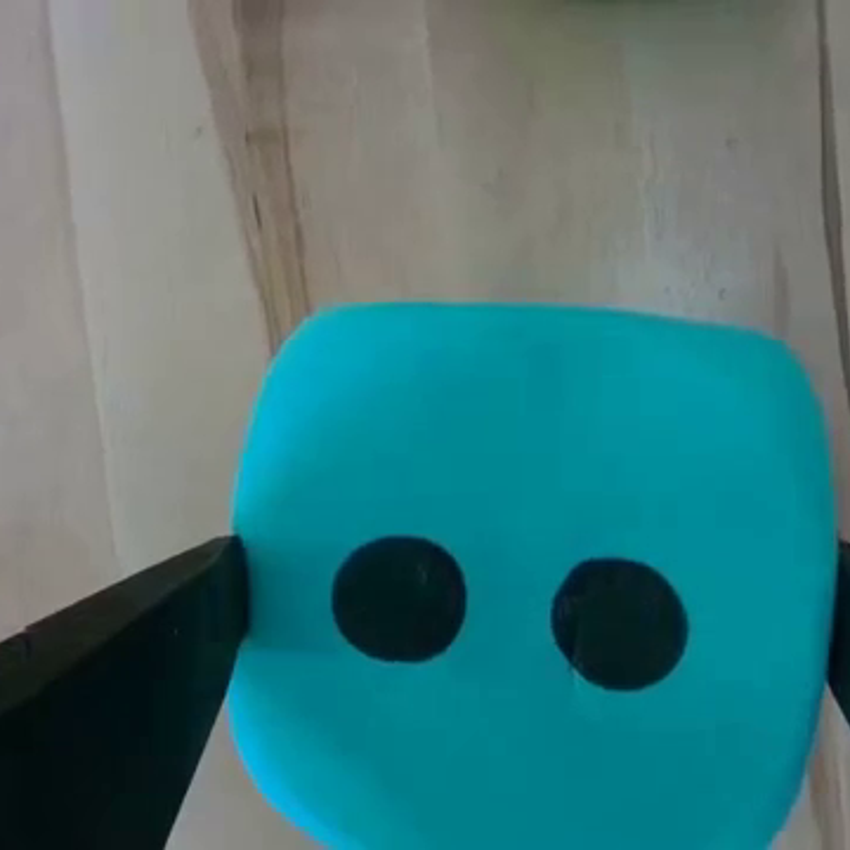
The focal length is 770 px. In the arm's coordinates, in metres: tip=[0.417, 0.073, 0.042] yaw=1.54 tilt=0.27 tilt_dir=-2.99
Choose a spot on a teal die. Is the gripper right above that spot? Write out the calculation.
Teal die: pixel (527, 619)
Going straight down, the gripper lands at: (528, 562)
Gap right in the picture ≈ 0.000 m
Gap up in the picture ≈ -0.009 m
Picture right, in the arm's axes = (cos(yaw), sin(yaw)) = (cos(1.54), sin(1.54)) = (0.031, 1.000)
Picture up, in the arm's axes = (-sin(yaw), cos(yaw)) = (-1.000, 0.031)
Move = gap right × picture right + gap up × picture up = 0.000 × (0.031, 1.000) + (-0.009) × (-1.000, 0.031) = (0.009, 0.000) m
Goal = tip + move = (0.417, 0.073) + (0.009, 0.000) = (0.426, 0.073) m
Length of the move = √(0.009² + 0.000²) = 0.009 m
Lined up (within 0.02 m)? 0.009 < 0.02, so yes
